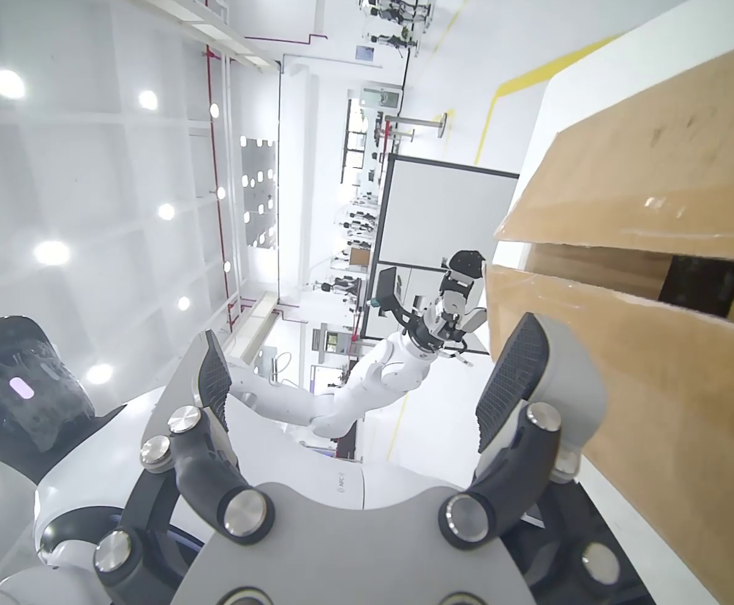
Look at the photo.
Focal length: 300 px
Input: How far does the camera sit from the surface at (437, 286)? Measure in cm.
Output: 113.5 centimeters
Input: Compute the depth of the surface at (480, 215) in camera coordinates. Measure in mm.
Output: 1030 millimeters
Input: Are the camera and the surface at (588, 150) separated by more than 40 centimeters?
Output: No
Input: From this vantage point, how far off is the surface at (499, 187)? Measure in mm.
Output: 985 millimeters
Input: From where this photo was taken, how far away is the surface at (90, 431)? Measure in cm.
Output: 45.1 centimeters
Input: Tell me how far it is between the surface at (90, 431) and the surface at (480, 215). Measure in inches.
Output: 44.6 inches
